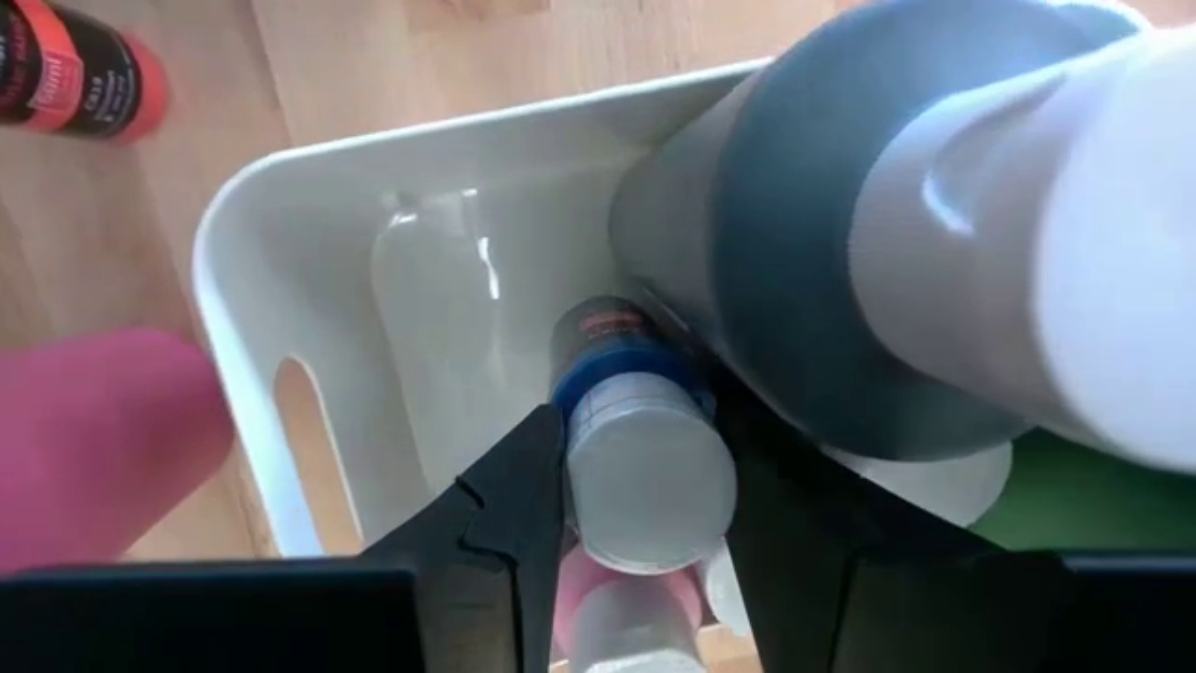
Q: The white tray at 400,245 — depth? Reply in plain English.
A: Roughly 19.2 centimeters.
Q: From this photo, how wide is the white cap at 649,466? Reply in plain English.
A: 2.4 centimeters, roughly.
Q: How far from the camera would you say the white cap at 649,466 is? Reply in plain English.
A: Maybe 8.9 centimeters.
